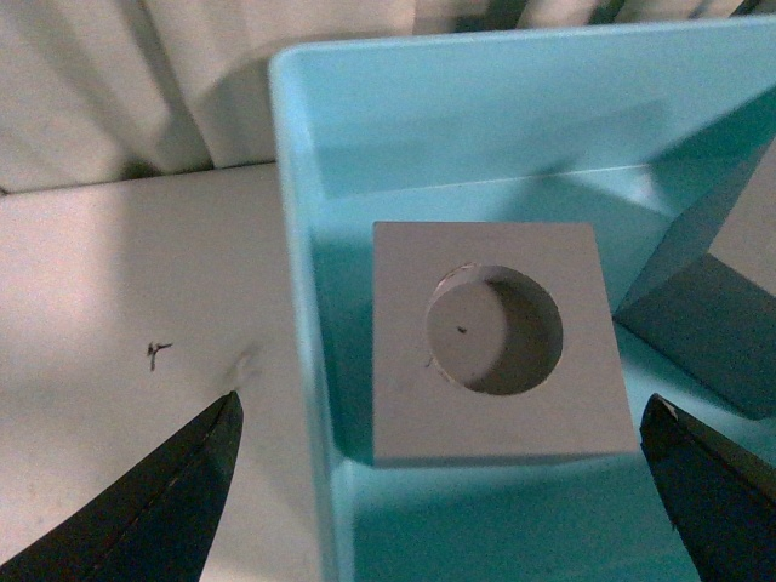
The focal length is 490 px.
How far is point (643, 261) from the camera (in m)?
0.29
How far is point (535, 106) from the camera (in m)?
0.26
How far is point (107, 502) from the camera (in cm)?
6.9
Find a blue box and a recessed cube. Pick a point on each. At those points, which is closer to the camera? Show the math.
Blue box: at (604, 126), depth ≈ 27.9 cm
Recessed cube: at (497, 358), depth ≈ 18.0 cm
Depths: 18.0 < 27.9
Closer to the camera: recessed cube
